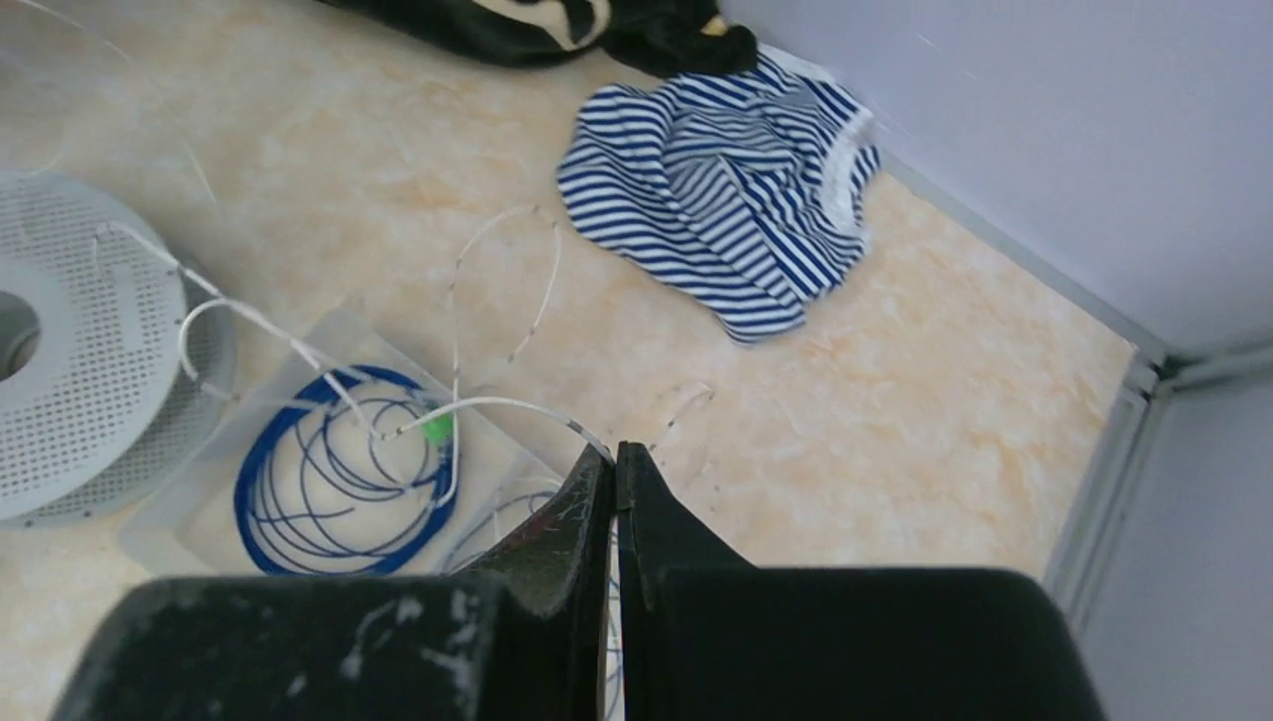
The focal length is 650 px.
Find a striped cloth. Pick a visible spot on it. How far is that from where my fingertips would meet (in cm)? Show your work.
Where the fingertips would meet: at (619, 454), depth ≈ 14.9 cm
Striped cloth: at (718, 168), depth ≈ 46.1 cm
Forward = object depth − fingertip depth = 46.1 − 14.9 = 31.2 cm
Right of the fingertips ≈ 6.2 cm
Down from the fingertips ≈ -16.0 cm
Distance = √(forward² + right² + down²) = √(31.2² + 6.2² + (-16.0)²) = 35.6 cm
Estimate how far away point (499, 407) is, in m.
0.45
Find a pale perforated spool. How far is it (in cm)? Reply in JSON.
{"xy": [81, 398], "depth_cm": 34.4}
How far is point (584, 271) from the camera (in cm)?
48.0
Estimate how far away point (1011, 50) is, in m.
0.45
